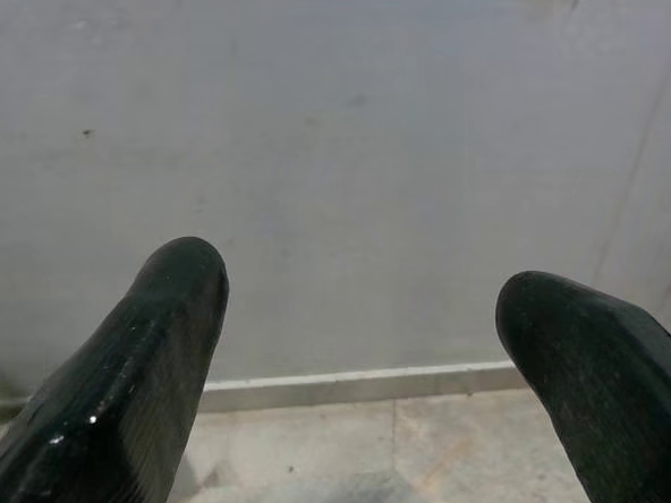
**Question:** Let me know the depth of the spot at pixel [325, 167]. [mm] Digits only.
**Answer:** 746

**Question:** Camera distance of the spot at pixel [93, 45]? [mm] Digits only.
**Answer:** 605

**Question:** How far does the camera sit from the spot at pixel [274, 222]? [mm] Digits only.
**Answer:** 782

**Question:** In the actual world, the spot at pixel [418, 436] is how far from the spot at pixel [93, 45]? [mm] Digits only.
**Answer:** 889

